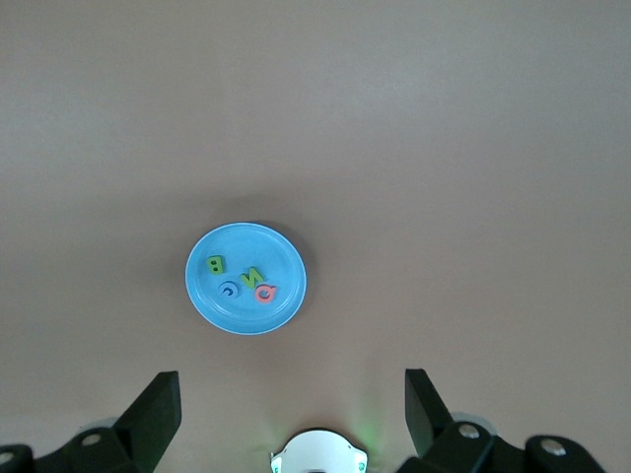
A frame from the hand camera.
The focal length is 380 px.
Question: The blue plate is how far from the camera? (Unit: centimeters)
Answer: Roughly 63.1 cm.

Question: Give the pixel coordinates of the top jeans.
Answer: I can't spot any top jeans.

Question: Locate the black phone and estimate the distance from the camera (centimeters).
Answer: I can't tell, because I don't see any black phone.

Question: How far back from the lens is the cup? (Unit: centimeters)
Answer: I can't spot any cup.

